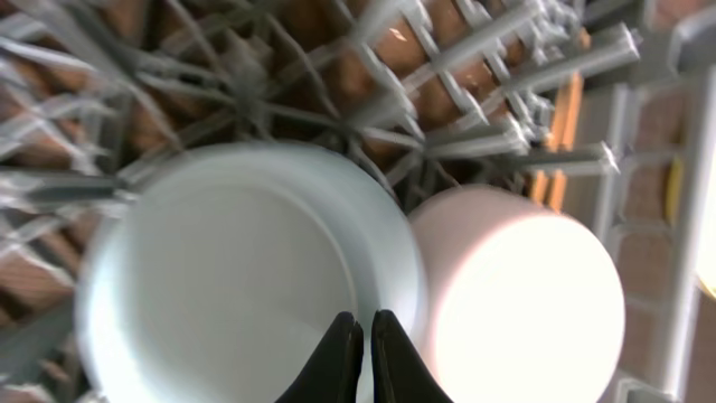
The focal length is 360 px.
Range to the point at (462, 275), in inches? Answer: 5.5 in.
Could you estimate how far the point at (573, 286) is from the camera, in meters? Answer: 0.152 m.
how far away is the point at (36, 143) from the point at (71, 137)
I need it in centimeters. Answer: 1.4 cm.
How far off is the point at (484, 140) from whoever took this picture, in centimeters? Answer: 16.1 cm.
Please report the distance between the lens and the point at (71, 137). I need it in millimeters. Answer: 163 mm.
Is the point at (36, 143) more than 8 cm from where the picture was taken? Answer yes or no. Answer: Yes.
